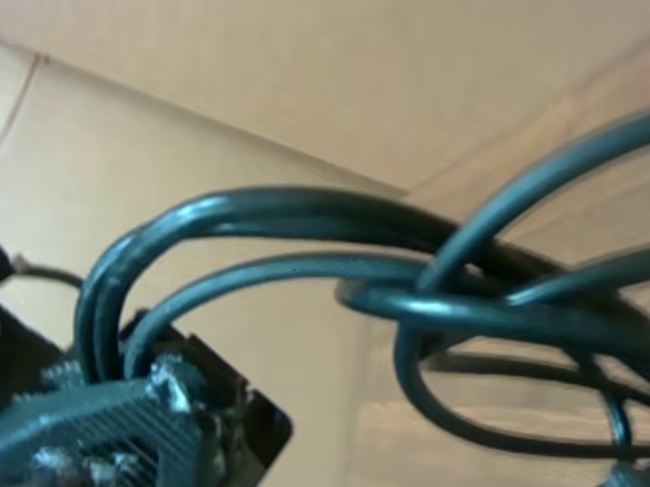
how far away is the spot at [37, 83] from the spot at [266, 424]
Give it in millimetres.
1049 millimetres

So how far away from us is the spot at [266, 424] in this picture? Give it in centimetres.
19.0 centimetres

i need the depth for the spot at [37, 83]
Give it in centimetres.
107.3 centimetres

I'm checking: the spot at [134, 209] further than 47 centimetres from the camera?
yep

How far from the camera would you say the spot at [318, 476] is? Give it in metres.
1.008 metres

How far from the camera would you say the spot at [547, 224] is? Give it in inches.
27.1 inches

